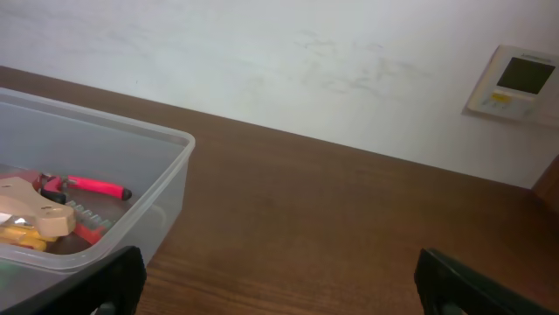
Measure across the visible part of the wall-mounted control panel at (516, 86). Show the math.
Physical size ≈ 12.8 cm
Endpoints: (510, 118), (524, 49)
Apparent size = √((524 − 510)² + (118 − 49)²) = 70 px
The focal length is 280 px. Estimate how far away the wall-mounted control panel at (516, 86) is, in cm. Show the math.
Distance = focal length × physical size / apparent size = 280 × 12.8 / 70 = 51.2 cm
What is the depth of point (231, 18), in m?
0.541
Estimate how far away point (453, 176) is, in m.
0.616
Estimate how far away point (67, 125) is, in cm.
32.3
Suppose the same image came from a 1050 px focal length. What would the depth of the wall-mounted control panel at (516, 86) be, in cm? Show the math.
Distance = focal length × physical size / apparent size = 1050 × 12.8 / 70 = 192.0 cm
